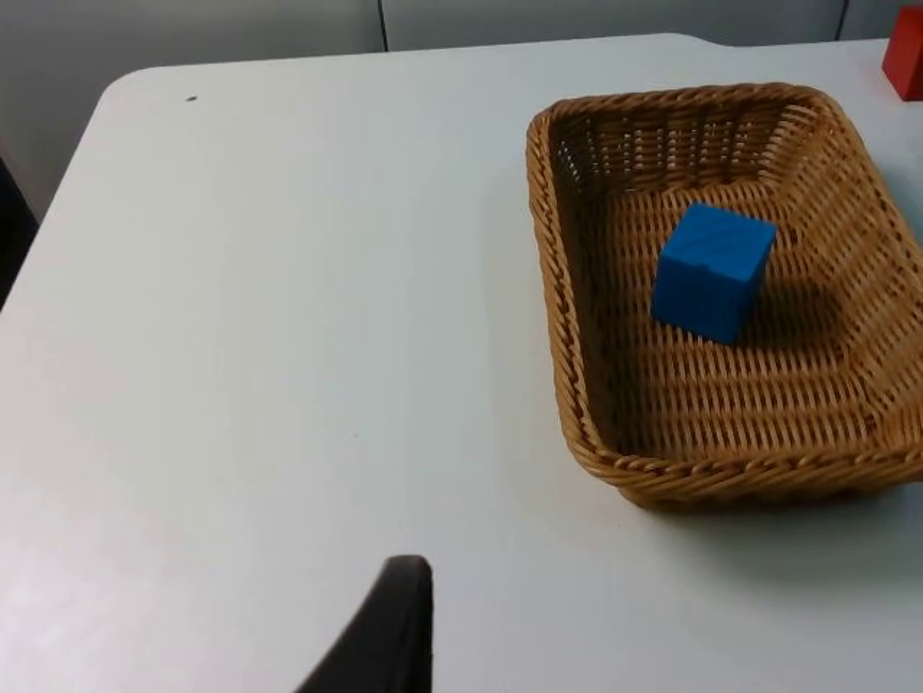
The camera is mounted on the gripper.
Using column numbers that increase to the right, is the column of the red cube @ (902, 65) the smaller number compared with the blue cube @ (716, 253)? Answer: no
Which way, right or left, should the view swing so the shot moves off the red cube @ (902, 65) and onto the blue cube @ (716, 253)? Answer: left
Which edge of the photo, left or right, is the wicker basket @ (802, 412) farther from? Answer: left
